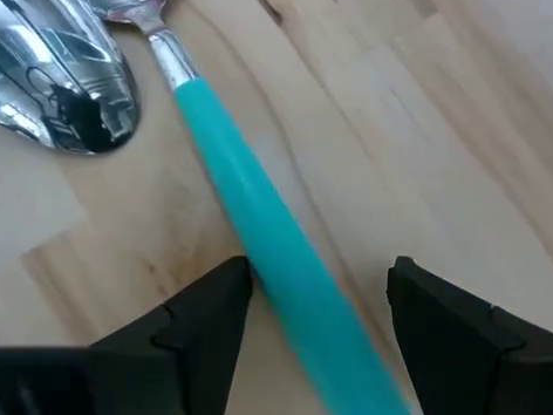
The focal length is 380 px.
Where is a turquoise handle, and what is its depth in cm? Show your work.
Location: (327, 335)
Edges: (258, 272), (309, 242)
Apparent size = sqrt((309 - 258)^2 + (272 - 242)^2) = 59 px
Real size ≈ 1.5 cm
Distance from the camera = focal length * real size / apparent size = 380 * 1.5 / 59 = 9.7 cm
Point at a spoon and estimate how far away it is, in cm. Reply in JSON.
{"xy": [22, 53], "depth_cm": 9.3}
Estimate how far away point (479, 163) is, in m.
0.112
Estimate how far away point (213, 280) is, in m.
0.087
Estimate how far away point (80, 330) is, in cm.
9.4
